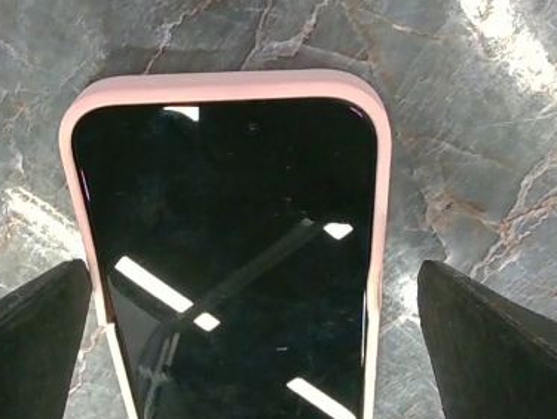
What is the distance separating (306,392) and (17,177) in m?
0.10

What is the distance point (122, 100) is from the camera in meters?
0.12

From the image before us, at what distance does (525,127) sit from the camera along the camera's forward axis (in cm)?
13.8

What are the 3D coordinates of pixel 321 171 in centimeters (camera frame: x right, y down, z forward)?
(1.0, -0.9, 13.4)

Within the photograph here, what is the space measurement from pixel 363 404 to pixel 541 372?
0.320 ft

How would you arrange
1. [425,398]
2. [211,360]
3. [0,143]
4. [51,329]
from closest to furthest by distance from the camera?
1. [51,329]
2. [0,143]
3. [211,360]
4. [425,398]

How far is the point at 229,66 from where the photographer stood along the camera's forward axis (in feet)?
0.43

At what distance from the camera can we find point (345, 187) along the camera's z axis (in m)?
0.14

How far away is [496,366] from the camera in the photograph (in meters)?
0.10

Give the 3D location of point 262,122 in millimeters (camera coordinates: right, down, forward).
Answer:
(-4, -19, 127)

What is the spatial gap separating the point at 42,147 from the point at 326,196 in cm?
7.2

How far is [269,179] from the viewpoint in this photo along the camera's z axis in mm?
135

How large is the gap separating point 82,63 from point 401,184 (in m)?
0.08

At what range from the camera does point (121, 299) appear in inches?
6.11

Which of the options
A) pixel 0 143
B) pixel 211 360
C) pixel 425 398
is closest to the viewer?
pixel 0 143

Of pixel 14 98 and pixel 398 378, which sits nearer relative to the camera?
pixel 14 98

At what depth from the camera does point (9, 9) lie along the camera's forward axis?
12.5 centimetres

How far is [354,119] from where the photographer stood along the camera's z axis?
0.416 ft

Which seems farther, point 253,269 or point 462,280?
point 253,269

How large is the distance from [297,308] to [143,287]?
4.1 cm

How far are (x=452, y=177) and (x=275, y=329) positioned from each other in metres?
0.06

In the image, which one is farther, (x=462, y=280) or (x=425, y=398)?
(x=425, y=398)

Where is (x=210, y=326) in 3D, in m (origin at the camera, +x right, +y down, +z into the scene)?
(-0.019, 0.032, 0.160)
